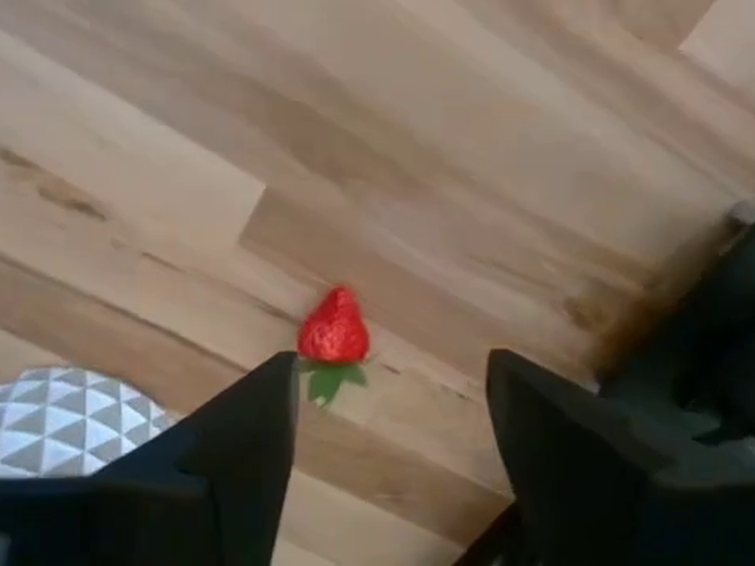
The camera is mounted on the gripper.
How far would the fingers have to move in a straight line to touch the strawberry @ (x=334, y=329)? Measure in centimeters. Leave out the unit.
Answer: 12.1
